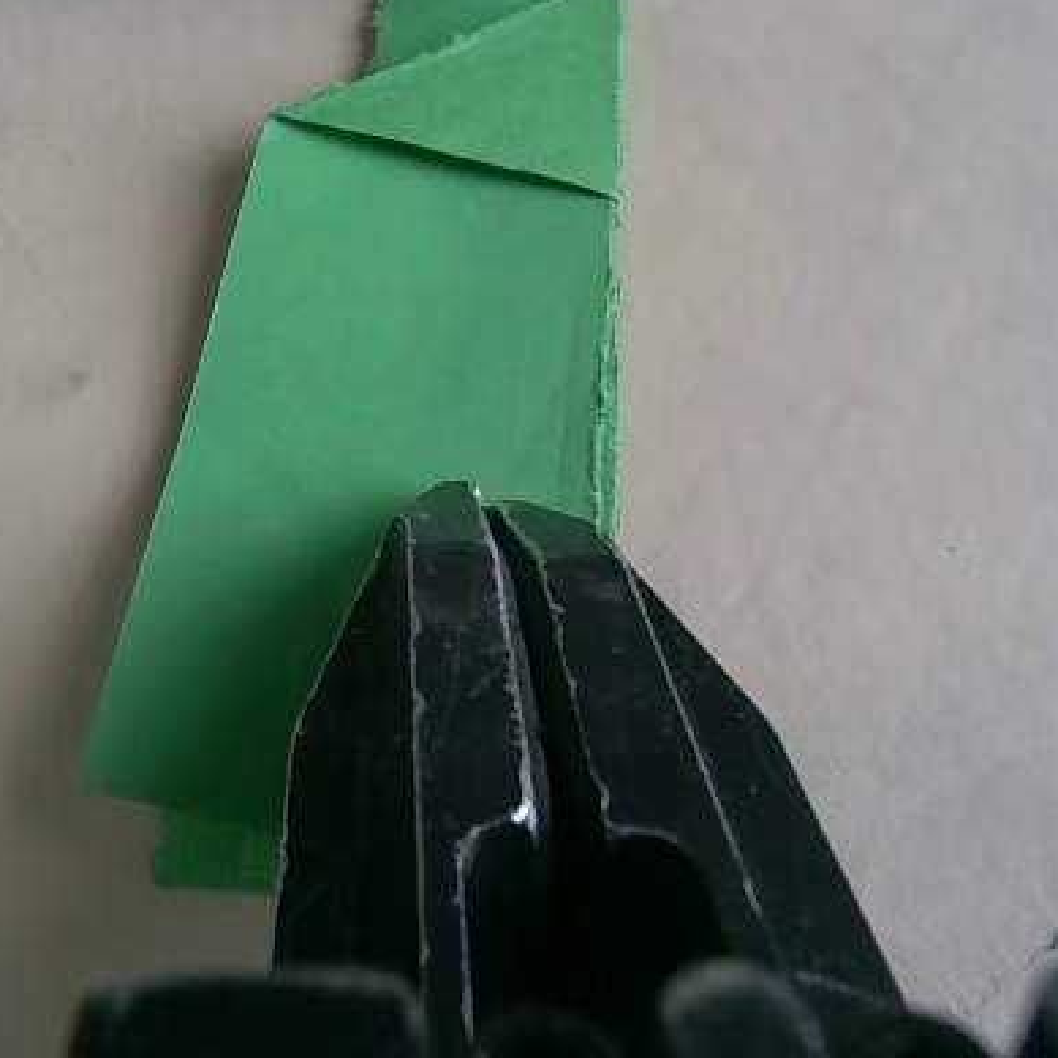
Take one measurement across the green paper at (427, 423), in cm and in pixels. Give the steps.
Real span ≈ 4.3 cm
Opposite edges: (201, 359), (612, 476)
Span in the image = √((612 - 201)² + (476 - 359)²) = 427 px
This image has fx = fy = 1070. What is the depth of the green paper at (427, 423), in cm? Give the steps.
Distance = focal length × real span / span in the image = 1070 × 4.3 / 427 = 10.8 cm
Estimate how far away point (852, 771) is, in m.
0.10
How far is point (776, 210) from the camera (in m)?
0.13
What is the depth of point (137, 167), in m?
0.13
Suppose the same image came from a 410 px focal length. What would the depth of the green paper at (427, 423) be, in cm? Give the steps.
Distance = focal length × real span / span in the image = 410 × 4.3 / 427 = 4.1 cm
